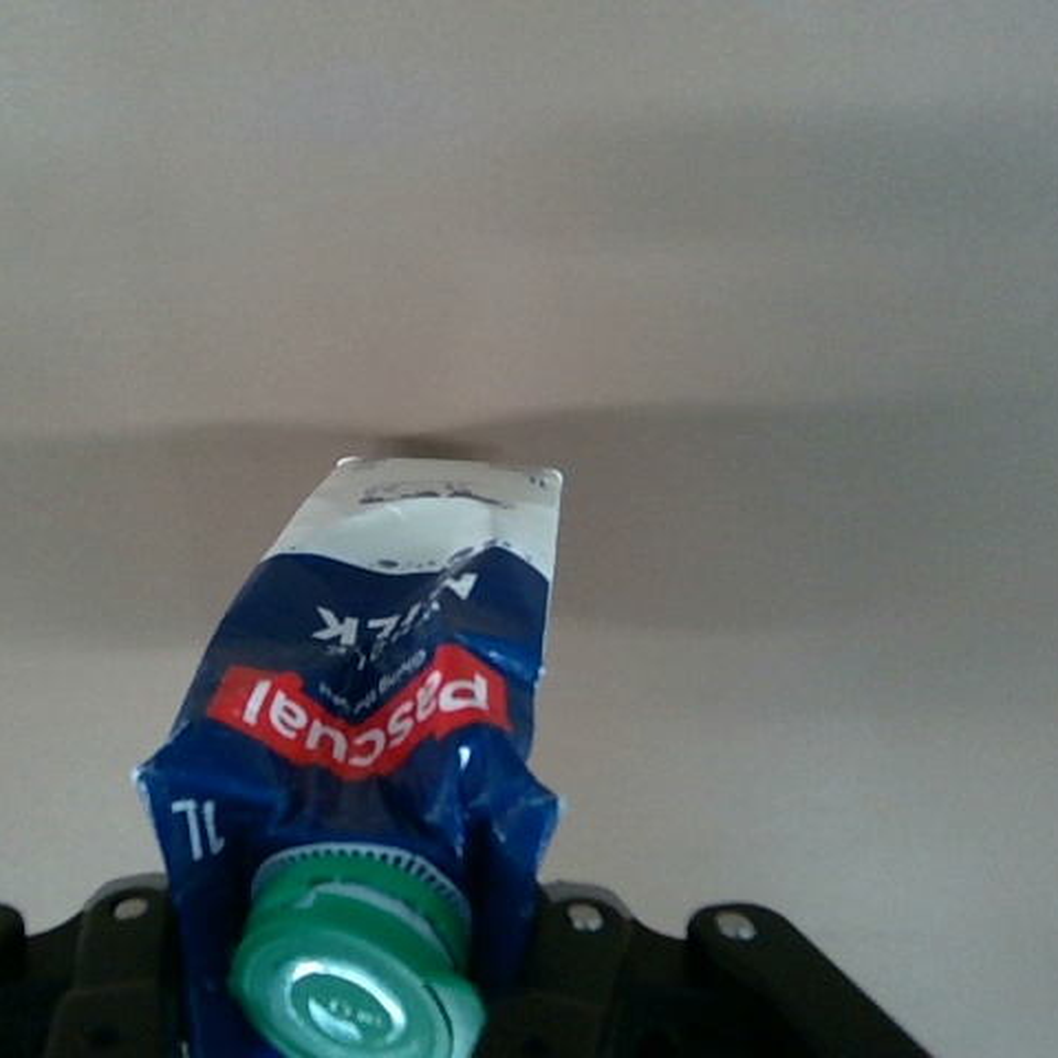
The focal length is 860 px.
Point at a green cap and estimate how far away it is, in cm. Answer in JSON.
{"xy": [353, 953], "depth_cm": 10.5}
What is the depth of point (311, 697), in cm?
13.4
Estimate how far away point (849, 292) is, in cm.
28.6
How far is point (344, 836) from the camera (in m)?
0.112
